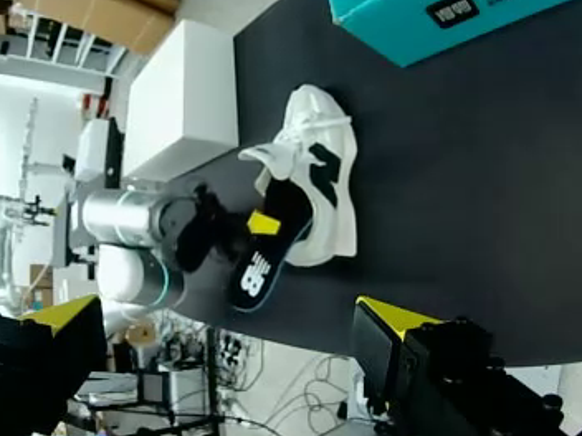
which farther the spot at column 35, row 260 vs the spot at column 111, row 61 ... the spot at column 111, row 61
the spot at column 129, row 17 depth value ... 283 centimeters
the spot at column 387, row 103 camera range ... 48 centimeters
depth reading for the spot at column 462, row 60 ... 39 centimeters
